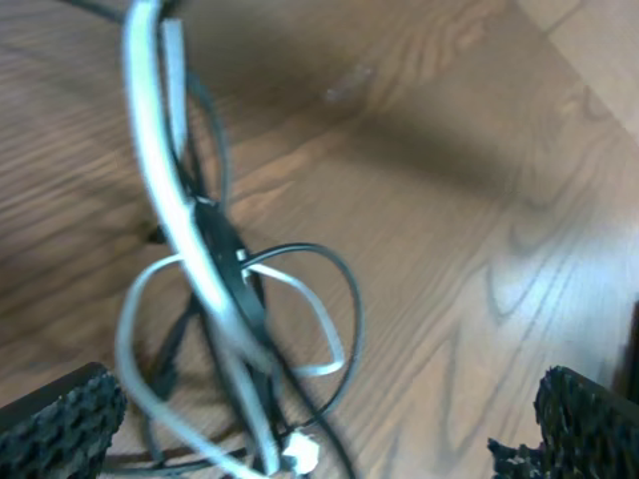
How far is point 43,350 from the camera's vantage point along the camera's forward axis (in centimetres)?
22.2

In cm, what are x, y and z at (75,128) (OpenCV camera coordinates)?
(-15.5, -7.1, 27.7)

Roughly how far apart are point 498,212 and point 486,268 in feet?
0.265

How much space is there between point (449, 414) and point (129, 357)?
0.755ft

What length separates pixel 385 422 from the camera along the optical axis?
29.6cm

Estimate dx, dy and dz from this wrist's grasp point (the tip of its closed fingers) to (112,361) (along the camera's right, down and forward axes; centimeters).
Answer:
(-11.3, 3.2, 13.9)

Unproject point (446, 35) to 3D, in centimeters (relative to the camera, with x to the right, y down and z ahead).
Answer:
(16.8, -27.0, 56.4)

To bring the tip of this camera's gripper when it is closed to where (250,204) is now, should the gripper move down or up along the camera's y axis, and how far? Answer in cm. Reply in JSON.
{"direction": "up", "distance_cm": 5.9}

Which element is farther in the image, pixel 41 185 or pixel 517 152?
pixel 517 152

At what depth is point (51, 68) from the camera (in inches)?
11.25

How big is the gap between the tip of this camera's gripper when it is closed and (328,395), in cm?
20.2

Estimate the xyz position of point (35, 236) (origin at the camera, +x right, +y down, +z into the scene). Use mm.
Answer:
(-157, -2, 241)

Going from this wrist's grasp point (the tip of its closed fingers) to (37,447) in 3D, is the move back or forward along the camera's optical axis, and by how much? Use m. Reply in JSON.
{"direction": "back", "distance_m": 0.022}

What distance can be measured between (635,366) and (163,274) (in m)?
0.496

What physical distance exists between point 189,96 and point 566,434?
0.321 metres

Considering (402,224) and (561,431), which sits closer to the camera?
(561,431)

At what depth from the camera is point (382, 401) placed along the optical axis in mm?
302

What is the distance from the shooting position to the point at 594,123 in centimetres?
68.7

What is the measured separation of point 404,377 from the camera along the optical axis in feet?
1.044

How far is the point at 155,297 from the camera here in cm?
25.9

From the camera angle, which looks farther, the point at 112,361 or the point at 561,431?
the point at 112,361

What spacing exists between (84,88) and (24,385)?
0.190 metres

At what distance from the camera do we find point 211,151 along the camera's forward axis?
0.318 metres

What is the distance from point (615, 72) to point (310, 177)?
665mm

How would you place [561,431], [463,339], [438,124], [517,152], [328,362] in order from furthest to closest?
[517,152], [438,124], [463,339], [328,362], [561,431]

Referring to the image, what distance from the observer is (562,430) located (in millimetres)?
87

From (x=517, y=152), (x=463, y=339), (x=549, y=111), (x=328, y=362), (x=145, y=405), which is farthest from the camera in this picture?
(x=549, y=111)
